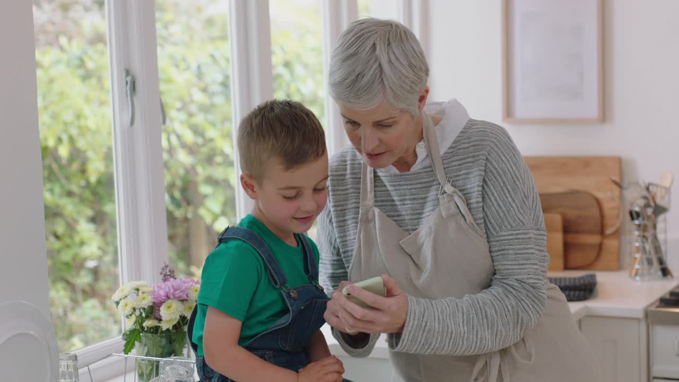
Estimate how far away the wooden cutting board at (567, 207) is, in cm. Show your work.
Opposite edges: (573, 156), (573, 270)
Actual size ≈ 28.9 cm
Size in the image = 270 − 156 = 114 px
Focal length ≈ 1520 px
Distance from the camera = focal length × actual size ÷ size in the image = 1520 × 28.9 ÷ 114 = 385.3 cm
